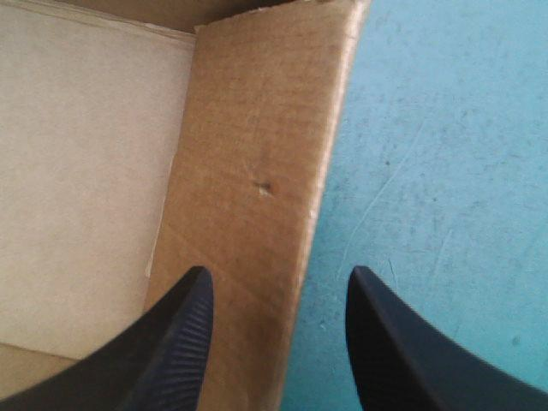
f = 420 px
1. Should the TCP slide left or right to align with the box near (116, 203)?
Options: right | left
left
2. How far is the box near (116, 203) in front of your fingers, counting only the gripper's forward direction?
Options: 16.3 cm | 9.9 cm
9.9 cm
